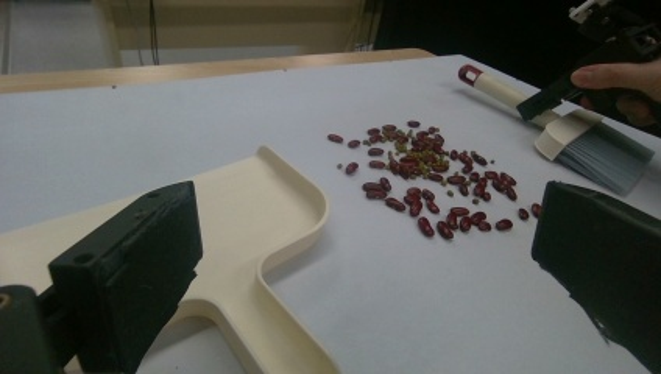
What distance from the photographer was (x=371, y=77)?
1.574 feet

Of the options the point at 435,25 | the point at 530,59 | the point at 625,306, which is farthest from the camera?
the point at 435,25

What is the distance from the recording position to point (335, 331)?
0.172 m

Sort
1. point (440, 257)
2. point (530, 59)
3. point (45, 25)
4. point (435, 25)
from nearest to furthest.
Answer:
point (440, 257), point (530, 59), point (435, 25), point (45, 25)

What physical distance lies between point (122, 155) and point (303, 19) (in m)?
1.561

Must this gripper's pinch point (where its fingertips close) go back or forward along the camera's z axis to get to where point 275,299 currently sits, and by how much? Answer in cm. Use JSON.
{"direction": "forward", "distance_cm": 5.1}

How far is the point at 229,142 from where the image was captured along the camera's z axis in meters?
0.292

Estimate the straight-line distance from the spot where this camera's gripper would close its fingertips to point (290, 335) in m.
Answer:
0.086

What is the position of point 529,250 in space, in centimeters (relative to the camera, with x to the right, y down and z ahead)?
(14.3, 4.5, 24.3)

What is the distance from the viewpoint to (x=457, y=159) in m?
0.333

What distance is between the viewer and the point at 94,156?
0.249 m

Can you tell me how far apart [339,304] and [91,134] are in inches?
9.42

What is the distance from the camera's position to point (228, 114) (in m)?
0.332

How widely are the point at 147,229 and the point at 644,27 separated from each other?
459 millimetres

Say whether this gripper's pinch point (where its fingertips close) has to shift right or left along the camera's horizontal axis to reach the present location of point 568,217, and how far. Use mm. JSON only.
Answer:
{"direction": "right", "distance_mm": 48}

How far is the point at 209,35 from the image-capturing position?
1429 mm

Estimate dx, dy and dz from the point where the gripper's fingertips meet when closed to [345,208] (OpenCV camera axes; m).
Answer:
(0.001, 0.013, 0.137)

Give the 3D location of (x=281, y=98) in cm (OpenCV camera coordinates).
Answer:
(-5.5, -9.9, 37.9)

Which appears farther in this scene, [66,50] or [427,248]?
[66,50]

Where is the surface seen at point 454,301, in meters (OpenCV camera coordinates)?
(0.073, 0.067, 0.198)

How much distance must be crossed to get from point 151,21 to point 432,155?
4.546 feet

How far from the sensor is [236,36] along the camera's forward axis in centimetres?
149.3

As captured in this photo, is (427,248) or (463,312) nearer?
(463,312)

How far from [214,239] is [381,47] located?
158.9 cm

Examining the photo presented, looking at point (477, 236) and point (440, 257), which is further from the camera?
point (477, 236)

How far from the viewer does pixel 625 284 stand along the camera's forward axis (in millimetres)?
68

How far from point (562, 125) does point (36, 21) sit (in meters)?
3.272
